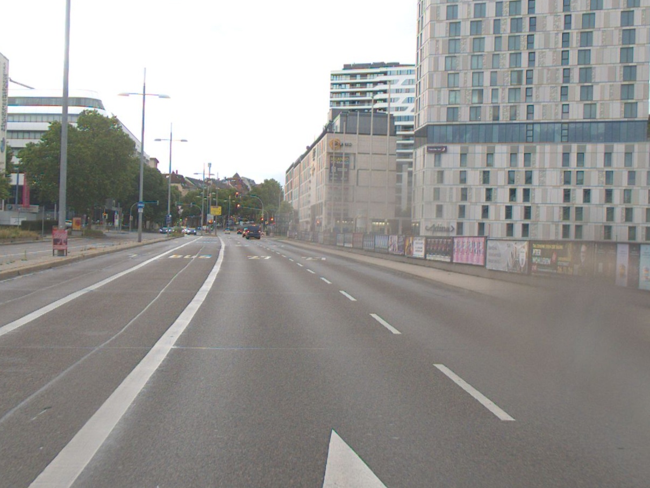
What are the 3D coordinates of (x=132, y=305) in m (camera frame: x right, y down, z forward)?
(-3.76, 1.14, 16.89)

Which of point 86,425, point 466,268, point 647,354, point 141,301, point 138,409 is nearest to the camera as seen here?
point 86,425

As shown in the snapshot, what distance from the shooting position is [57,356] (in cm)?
1012

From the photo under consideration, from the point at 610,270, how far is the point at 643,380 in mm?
9995

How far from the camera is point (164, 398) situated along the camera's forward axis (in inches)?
308

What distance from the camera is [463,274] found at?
2762 cm

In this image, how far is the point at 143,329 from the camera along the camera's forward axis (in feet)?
43.2

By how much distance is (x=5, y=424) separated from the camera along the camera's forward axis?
673cm

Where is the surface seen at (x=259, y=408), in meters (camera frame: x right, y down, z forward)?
(-0.56, 1.34, 7.42)

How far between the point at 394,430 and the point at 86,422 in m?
2.42

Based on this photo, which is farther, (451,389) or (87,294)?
(87,294)

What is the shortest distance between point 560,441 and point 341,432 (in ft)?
5.29

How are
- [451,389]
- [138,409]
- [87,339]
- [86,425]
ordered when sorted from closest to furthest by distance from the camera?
[86,425] < [138,409] < [451,389] < [87,339]

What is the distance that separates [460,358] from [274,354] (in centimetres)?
223

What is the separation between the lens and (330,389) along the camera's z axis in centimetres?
839

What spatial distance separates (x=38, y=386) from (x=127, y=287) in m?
13.4

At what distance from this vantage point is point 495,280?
24.7m

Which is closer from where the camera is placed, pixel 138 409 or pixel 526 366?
pixel 138 409

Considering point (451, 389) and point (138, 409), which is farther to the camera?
point (451, 389)

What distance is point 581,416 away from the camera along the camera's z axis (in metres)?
7.36

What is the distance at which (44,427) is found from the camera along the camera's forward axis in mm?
6673

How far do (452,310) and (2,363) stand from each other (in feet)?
30.5

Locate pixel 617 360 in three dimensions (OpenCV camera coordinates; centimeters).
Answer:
(355, 134, 1070)
